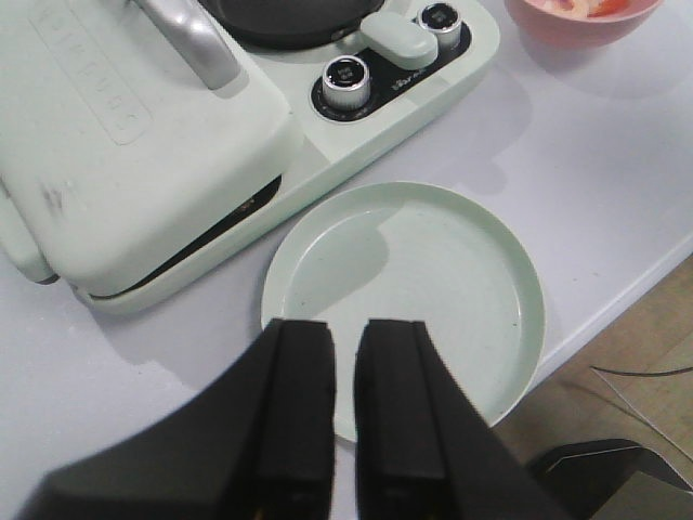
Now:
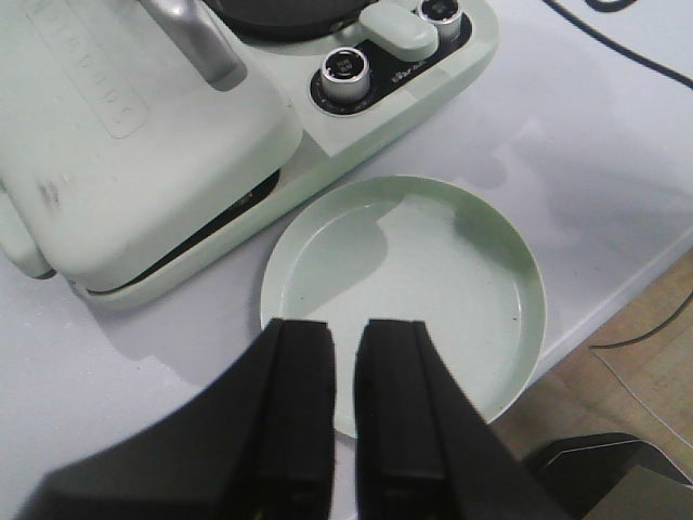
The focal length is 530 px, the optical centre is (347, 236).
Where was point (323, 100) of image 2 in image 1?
[324, 107]
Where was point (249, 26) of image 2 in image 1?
[251, 34]
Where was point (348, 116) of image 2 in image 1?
[348, 123]
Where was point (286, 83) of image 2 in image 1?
[287, 91]
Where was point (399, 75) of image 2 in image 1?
[399, 83]
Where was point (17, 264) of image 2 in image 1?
[20, 269]
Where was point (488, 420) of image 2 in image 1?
[490, 424]
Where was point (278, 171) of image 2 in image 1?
[279, 178]
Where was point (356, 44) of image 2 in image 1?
[357, 53]
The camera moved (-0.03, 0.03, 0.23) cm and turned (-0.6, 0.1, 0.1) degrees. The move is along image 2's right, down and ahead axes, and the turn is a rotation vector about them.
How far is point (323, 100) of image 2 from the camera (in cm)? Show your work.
Match in image 1: (324, 107)
Lens distortion: small
Without the rotation = (324, 107) rotated by (0.6, -0.1, -0.1) degrees = (323, 101)
Disparity in y = 101 - 100 = 1 px, too small to triangulate
Depth ~ 36.7 cm
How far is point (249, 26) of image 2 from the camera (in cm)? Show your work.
Match in image 1: (251, 34)
Lens distortion: small
Without the rotation = (251, 34) rotated by (0.6, -0.1, -0.1) degrees = (249, 28)
Disparity in y = 28 - 26 = 2 px, too small to triangulate
Depth ~ 38.8 cm
